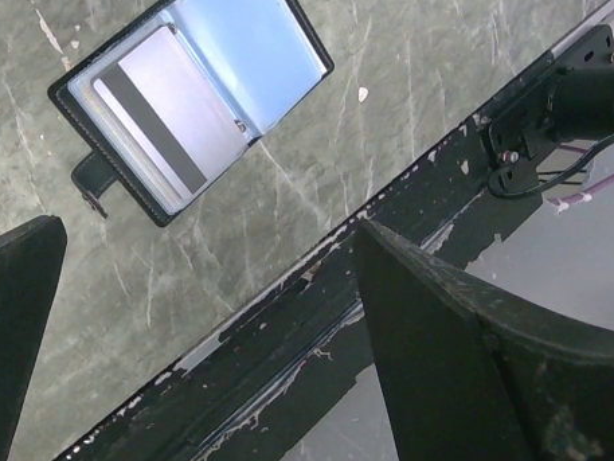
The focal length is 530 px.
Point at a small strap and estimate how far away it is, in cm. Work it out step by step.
Position in the image: (93, 175)
Edge pixels: (83, 198), (115, 170)
Size in pixels = √((115 − 83)² + (198 − 170)²) = 43 px
True size ≈ 2.3 cm
Distance from the camera = focal length × true size / size in pixels = 530 × 2.3 / 43 = 28.3 cm
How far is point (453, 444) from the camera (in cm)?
8.2
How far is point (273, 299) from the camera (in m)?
0.360
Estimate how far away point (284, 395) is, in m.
0.367
